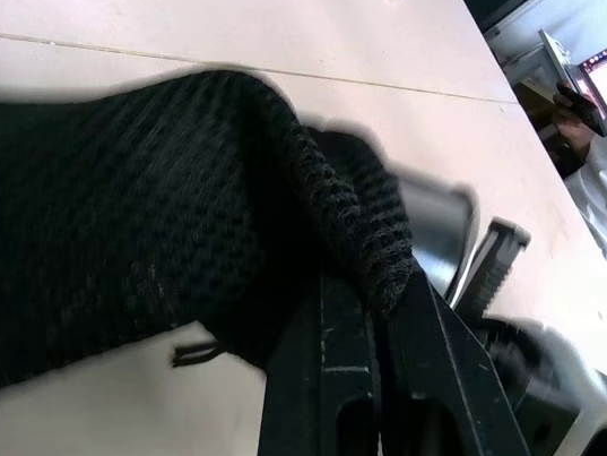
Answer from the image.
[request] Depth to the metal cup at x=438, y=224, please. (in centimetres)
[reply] 11.4
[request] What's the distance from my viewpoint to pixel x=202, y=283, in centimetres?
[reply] 7.8
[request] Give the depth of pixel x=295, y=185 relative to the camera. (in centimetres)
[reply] 7.7
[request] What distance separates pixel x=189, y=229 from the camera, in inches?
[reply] 3.1
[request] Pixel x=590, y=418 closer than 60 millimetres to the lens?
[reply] no
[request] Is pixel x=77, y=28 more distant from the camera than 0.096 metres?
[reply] yes
